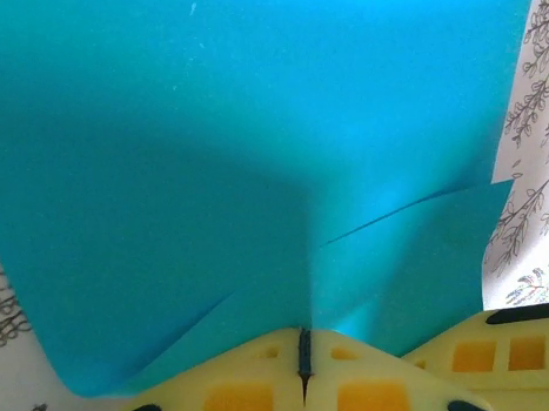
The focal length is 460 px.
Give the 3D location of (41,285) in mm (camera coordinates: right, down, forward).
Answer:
(-30, 10, 60)

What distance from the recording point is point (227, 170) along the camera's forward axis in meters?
0.07

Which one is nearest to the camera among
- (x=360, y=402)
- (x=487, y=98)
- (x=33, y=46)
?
(x=33, y=46)

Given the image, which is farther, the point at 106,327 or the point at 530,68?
the point at 530,68

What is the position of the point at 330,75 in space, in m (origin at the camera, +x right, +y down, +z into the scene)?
(0.009, -0.021, 0.072)

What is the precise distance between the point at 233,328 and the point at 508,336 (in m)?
0.07

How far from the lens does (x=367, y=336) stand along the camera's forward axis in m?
0.11

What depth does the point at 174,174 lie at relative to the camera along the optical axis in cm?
6.4

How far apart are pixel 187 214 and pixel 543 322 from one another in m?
0.09

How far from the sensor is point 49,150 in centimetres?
5.4

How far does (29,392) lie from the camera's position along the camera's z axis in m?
0.07

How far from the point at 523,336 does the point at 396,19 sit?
78 mm

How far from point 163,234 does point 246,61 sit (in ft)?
0.09

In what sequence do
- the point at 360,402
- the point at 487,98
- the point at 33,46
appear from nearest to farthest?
the point at 33,46 → the point at 360,402 → the point at 487,98

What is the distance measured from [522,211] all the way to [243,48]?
0.11 m

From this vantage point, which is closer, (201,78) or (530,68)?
(201,78)

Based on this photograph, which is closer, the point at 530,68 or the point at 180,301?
the point at 180,301

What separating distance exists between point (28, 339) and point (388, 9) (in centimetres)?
7.3

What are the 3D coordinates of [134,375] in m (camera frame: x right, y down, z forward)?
(-0.022, 0.027, 0.074)

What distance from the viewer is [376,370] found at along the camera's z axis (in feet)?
0.24

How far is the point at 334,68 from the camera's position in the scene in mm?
72

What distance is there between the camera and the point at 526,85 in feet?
0.36

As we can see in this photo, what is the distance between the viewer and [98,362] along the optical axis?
0.07 m
